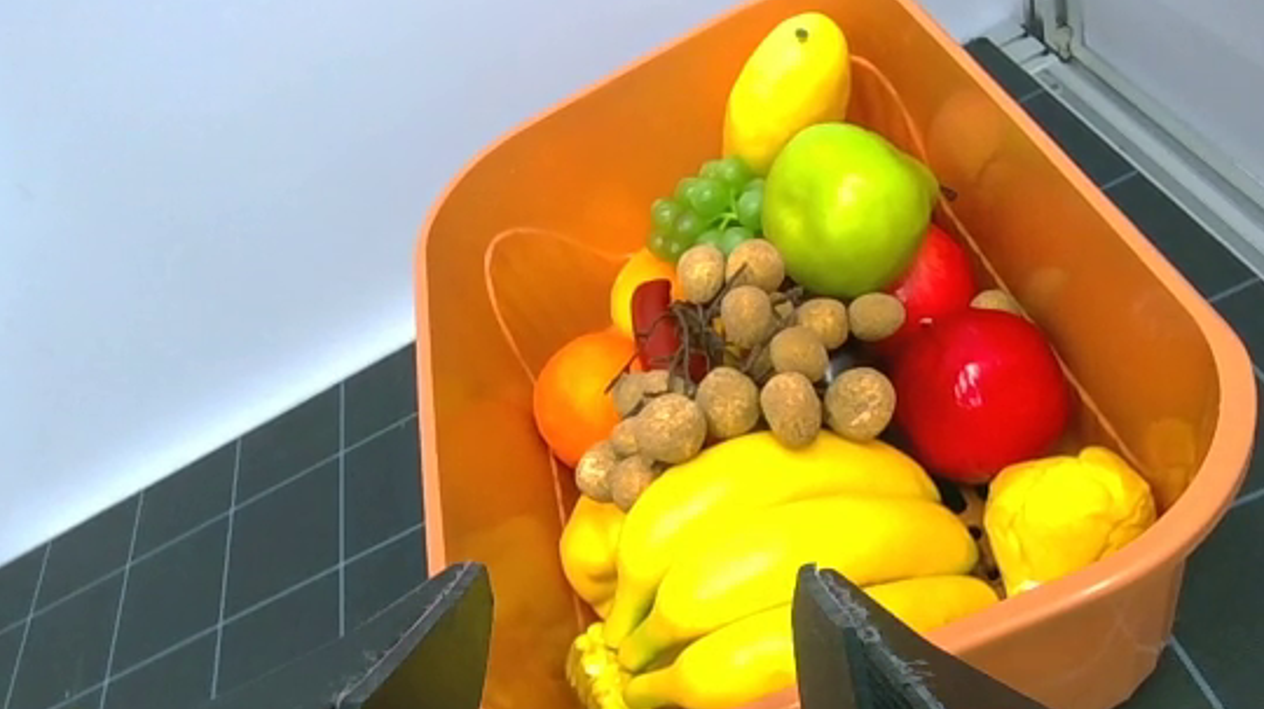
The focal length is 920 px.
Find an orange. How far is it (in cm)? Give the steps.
Location: (574, 415)
Opposite edges: (560, 460), (594, 333)
Size in the image = sqrt((594 - 560)^2 + (460 - 333)^2) = 131 px
Actual size ≈ 7.0 cm
Depth = focal length * actual size / size in the image = 920 * 7.0 / 131 = 49.2 cm
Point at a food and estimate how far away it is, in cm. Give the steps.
Location: (850, 200)
Opposite edges: (767, 174), (916, 248)
Size in the image = sqrt((916 - 767)^2 + (248 - 174)^2) = 166 px
Actual size ≈ 7.1 cm
Depth = focal length * actual size / size in the image = 920 * 7.1 / 166 = 39.3 cm
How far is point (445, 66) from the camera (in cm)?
61.2
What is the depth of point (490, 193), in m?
0.51
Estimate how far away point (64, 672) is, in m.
0.68
